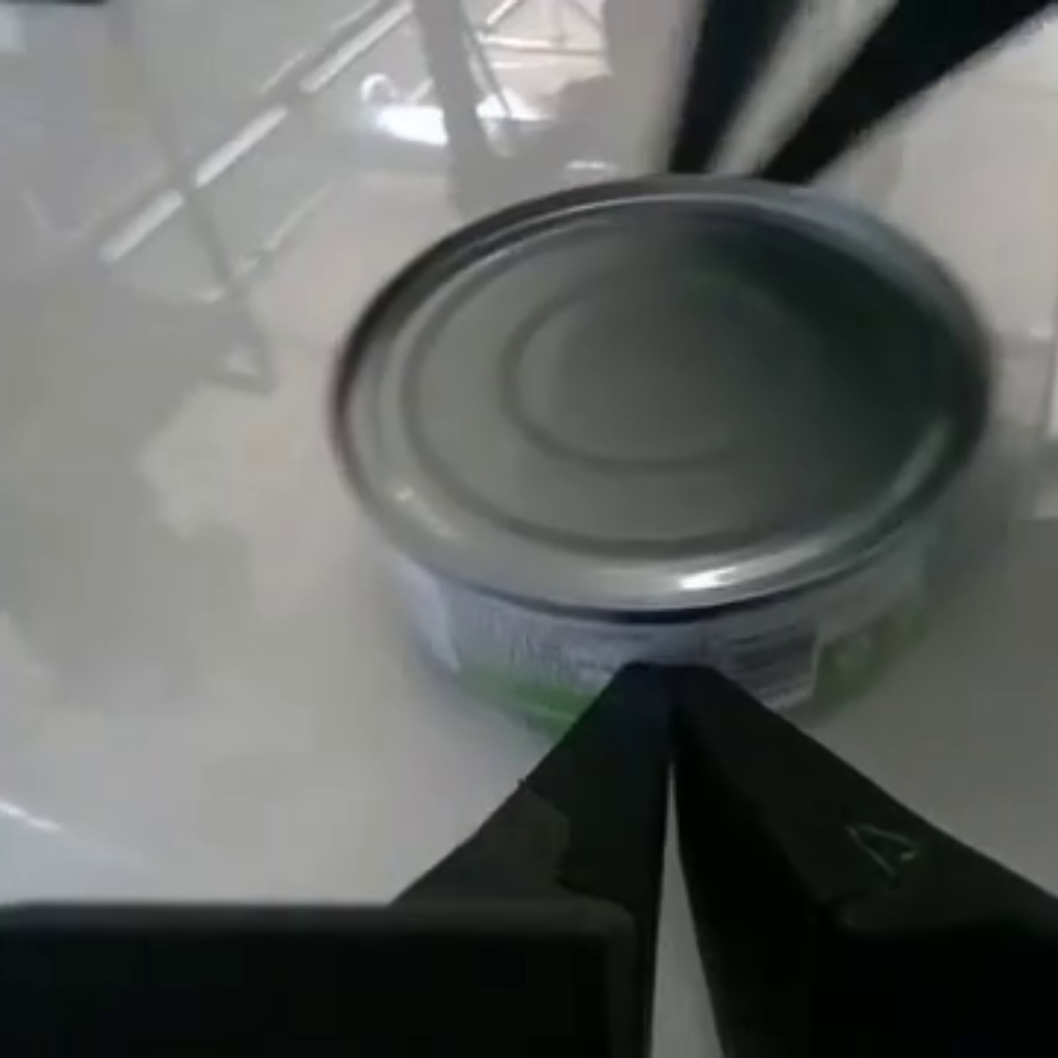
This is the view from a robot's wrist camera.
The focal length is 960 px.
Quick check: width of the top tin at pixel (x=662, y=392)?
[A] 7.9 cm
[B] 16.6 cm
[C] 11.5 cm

A

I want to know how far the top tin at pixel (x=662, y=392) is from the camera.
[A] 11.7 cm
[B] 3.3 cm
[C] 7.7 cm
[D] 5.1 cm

A

